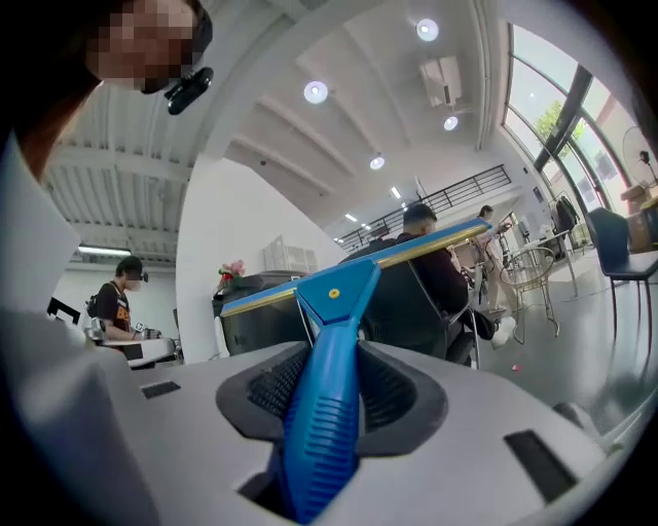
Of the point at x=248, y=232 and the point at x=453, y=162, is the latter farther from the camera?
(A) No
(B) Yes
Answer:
B
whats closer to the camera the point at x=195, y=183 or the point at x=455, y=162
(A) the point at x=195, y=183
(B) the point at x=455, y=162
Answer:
A
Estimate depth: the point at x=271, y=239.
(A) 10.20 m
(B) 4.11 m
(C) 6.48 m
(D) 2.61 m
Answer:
D
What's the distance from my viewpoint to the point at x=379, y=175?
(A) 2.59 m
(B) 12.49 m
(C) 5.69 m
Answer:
C
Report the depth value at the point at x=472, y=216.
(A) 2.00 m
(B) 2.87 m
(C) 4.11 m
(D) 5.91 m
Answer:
C
